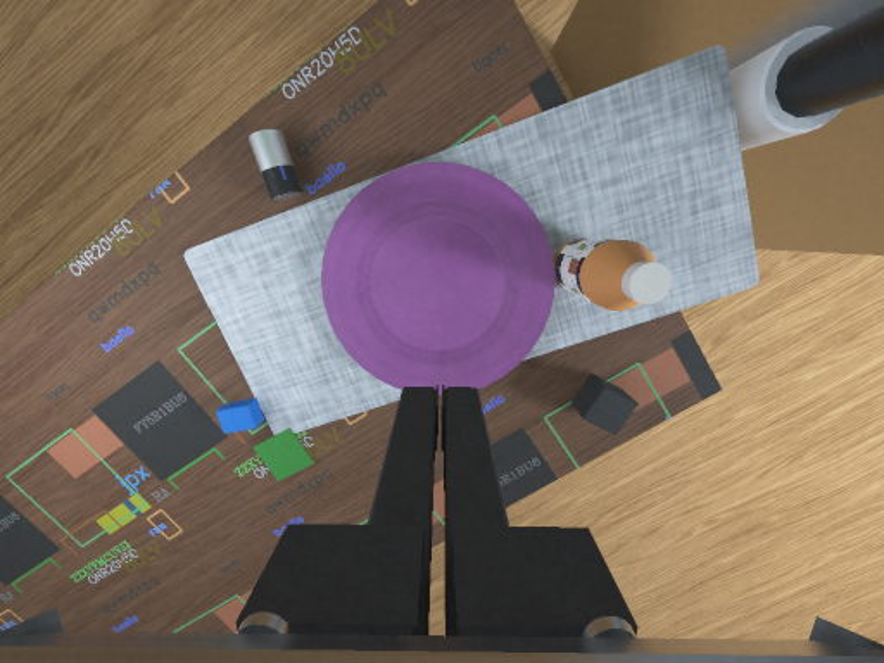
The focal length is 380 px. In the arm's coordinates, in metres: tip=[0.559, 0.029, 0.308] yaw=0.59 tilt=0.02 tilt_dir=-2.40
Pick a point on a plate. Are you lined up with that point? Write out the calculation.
Plate: pixel (437, 277)
Where the gripper would land: (446, 285)
Offset right in the image ≈ -0.011 m
Offset up in the image ≈ 0.010 m
Image right, in the arm's axes = (cos(yaw), sin(yaw)) = (cos(0.59), sin(0.59)) = (0.831, 0.556)
Image up, in the arm's axes = (-sin(yaw), cos(yaw)) = (-0.556, 0.831)
Move = offset right × image right + offset up × image up = -0.011 × (0.831, 0.556) + 0.010 × (-0.556, 0.831) = (-0.015, 0.002) m
New position = tip + move = (0.559, 0.029) + (-0.015, 0.002) = (0.544, 0.031) m
Distance to move = √((-0.015)² + 0.002²) = 0.015 m
Lined up (within 0.02 m)? 0.015 < 0.02, so yes
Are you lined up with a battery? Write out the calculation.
Battery: pixel (275, 164)
Where the gripper would land: (446, 285)
Offset right in the image ≈ -0.173 m
Offset up in the image ≈ 0.121 m
Image right, in the arm's axes = (cos(yaw), sin(yaw)) = (cos(0.59), sin(0.59)) = (0.831, 0.556)
Image up, in the arm's axes = (-sin(yaw), cos(yaw)) = (-0.556, 0.831)
Move = offset right × image right + offset up × image up = -0.173 × (0.831, 0.556) + 0.121 × (-0.556, 0.831) = (-0.211, 0.004) m
New position = tip + move = (0.559, 0.029) + (-0.211, 0.004) = (0.348, 0.033) m
Distance to move = √((-0.211)² + 0.004²) = 0.211 m
Lined up (within 0.02 m)? 0.211 ≥ 0.02, so no
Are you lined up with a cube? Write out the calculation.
Cube: pixel (603, 404)
Where the gripper would land: (446, 285)
Offset right in the image ≈ 0.176 m
Offset up in the image ≈ -0.124 m
Image right, in the arm's axes = (cos(yaw), sin(yaw)) = (cos(0.59), sin(0.59)) = (0.831, 0.556)
Image up, in the arm's axes = (-sin(yaw), cos(yaw)) = (-0.556, 0.831)
Move = offset right × image right + offset up × image up = 0.176 × (0.831, 0.556) + (-0.124) × (-0.556, 0.831) = (0.215, -0.005) m
New position = tip + move = (0.559, 0.029) + (0.215, -0.005) = (0.774, 0.024) m
Distance to move = √(0.215² + (-0.005)²) = 0.215 m
Lined up (within 0.02 m)? 0.215 ≥ 0.02, so no
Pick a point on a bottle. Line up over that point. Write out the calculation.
Bottle: pixel (612, 273)
Where the gripper would land: (446, 285)
Offset right in the image ≈ 0.129 m
Offset up in the image ≈ 0.029 m
Image right, in the arm's axes = (cos(yaw), sin(yaw)) = (cos(0.59), sin(0.59)) = (0.831, 0.556)
Image up, in the arm's axes = (-sin(yaw), cos(yaw)) = (-0.556, 0.831)
Move = offset right × image right + offset up × image up = 0.129 × (0.831, 0.556) + 0.029 × (-0.556, 0.831) = (0.091, 0.096) m
New position = tip + move = (0.559, 0.029) + (0.091, 0.096) = (0.650, 0.125) m
Distance to move = √(0.091² + 0.096²) = 0.132 m
Lined up before the move (within 0.02 m)? 0.132 ≥ 0.02, so no
